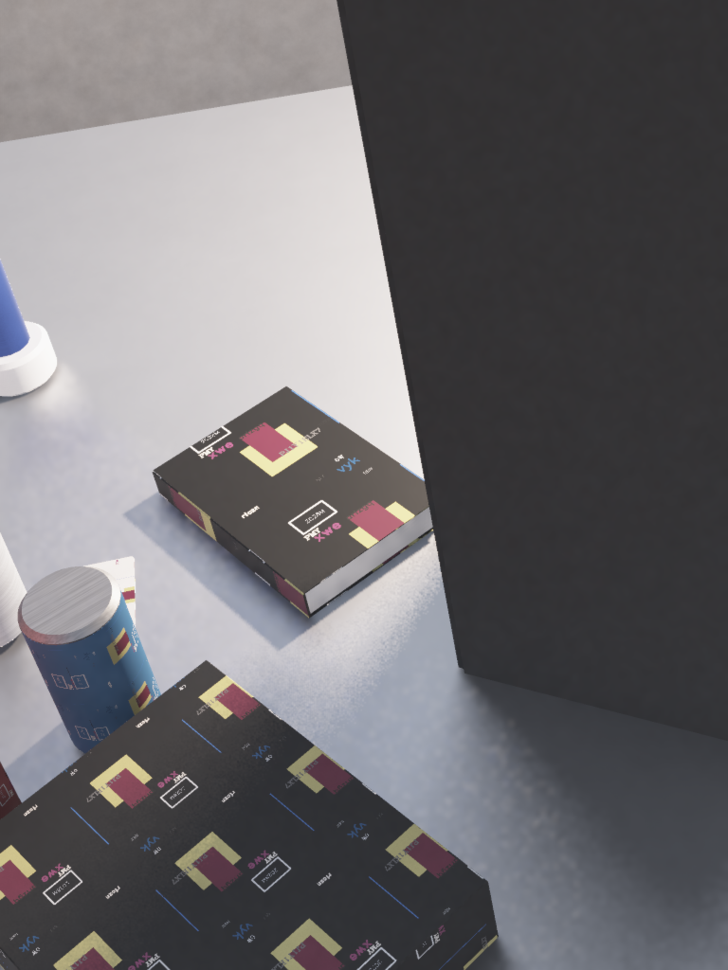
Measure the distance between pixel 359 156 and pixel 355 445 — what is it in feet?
1.54

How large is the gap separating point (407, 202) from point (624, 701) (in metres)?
0.37

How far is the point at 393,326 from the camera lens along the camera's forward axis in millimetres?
1323

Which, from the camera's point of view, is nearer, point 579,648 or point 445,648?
point 579,648

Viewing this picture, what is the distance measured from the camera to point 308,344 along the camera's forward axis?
1323mm

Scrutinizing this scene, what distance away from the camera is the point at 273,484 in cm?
115.9

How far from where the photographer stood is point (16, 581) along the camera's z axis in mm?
1102

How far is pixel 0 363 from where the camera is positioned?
4.315ft

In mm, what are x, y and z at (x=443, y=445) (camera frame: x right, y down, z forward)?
(45, -23, 884)

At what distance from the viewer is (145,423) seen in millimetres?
1279

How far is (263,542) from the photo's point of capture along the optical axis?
3.656 feet

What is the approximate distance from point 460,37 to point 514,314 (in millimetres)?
154

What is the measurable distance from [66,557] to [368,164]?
509 mm

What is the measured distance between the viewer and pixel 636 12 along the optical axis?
0.65 m

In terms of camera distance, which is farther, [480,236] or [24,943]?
[24,943]

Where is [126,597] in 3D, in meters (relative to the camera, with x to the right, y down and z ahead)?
(-0.174, 0.082, 1.130)

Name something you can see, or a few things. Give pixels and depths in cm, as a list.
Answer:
- book [298,498]: 114.3 cm

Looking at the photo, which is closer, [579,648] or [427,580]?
[579,648]
